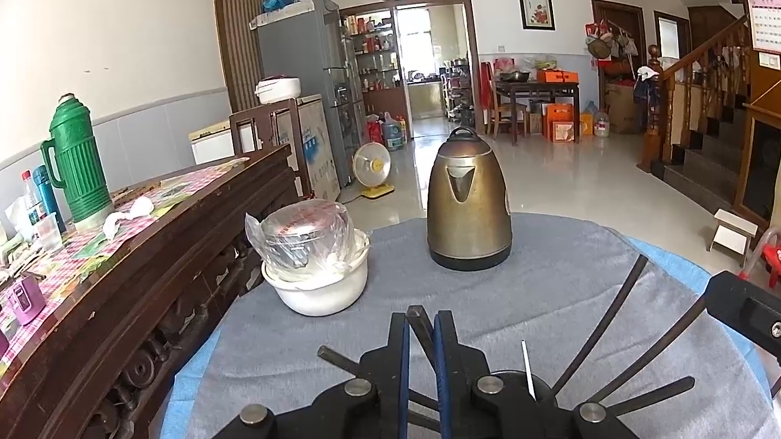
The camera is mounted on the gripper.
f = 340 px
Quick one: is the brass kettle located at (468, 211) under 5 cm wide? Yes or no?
no
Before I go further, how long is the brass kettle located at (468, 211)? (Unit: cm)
24.9
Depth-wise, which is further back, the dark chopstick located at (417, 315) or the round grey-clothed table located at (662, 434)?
round grey-clothed table
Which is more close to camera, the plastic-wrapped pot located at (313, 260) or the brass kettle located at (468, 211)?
plastic-wrapped pot
